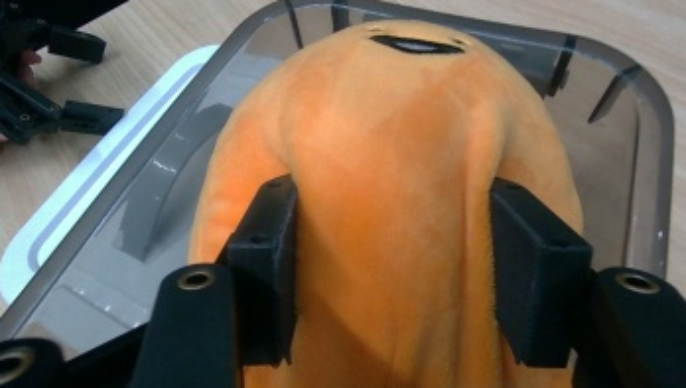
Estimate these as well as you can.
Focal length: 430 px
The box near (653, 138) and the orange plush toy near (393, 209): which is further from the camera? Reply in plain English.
The box is the farther one.
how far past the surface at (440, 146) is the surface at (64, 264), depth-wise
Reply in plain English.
It's 4.6 cm farther away.
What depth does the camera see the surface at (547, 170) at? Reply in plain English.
It's roughly 10.9 cm from the lens.
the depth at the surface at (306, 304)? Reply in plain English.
The surface at (306, 304) sits about 9.1 cm away.
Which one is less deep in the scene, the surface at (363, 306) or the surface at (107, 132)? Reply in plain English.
The closer one is the surface at (363, 306).
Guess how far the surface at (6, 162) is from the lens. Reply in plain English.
Estimated at 33.8 cm.
